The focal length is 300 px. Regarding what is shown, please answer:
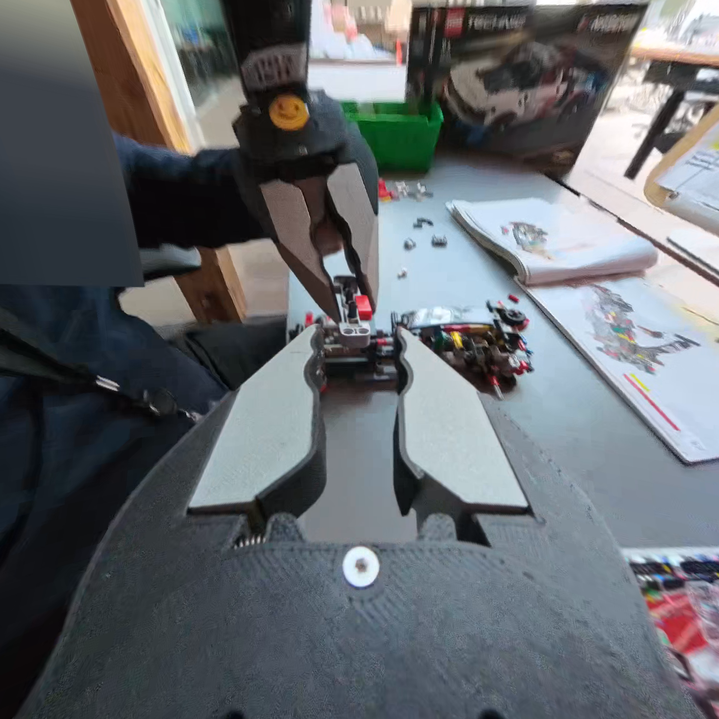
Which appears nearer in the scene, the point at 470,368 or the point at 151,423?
the point at 151,423

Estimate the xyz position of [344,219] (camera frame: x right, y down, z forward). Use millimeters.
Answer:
(-9, -90, 193)

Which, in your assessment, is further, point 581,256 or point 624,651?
point 581,256

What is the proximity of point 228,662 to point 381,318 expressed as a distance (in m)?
0.337

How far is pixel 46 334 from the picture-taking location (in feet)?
0.708

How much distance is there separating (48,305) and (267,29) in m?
0.234

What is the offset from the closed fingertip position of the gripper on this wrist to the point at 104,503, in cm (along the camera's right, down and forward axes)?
(-18.0, 11.6, 6.1)

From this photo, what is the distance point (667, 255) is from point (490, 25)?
2.026 feet

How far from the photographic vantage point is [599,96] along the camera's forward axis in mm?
645

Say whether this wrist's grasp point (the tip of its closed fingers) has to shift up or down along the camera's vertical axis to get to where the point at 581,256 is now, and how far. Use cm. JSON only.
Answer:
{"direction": "up", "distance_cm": 12.7}

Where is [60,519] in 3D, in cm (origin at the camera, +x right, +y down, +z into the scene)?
(-18.9, 10.1, 19.1)

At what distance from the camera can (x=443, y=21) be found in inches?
26.40

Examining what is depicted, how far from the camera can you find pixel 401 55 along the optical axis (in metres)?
2.929

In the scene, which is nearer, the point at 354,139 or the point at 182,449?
the point at 182,449

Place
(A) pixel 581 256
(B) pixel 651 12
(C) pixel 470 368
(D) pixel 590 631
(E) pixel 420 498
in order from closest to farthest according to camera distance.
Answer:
(D) pixel 590 631 < (E) pixel 420 498 < (C) pixel 470 368 < (A) pixel 581 256 < (B) pixel 651 12

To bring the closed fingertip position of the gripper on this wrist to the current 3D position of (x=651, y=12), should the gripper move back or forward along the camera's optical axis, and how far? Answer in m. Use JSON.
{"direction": "forward", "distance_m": 3.626}

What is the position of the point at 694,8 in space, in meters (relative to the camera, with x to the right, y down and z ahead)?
(3.665, -3.837, 3.297)

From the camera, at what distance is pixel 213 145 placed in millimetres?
3227

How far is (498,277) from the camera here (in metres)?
0.422

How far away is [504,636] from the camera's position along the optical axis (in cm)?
4.3

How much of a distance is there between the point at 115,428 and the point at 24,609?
4.26 inches

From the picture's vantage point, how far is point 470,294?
0.395 meters

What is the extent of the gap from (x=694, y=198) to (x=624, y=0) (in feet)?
1.542

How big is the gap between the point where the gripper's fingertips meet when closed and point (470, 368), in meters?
0.190

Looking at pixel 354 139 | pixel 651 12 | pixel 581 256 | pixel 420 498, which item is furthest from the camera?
pixel 651 12

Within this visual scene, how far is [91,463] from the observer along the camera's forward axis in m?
0.212

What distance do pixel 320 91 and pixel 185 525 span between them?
0.839ft
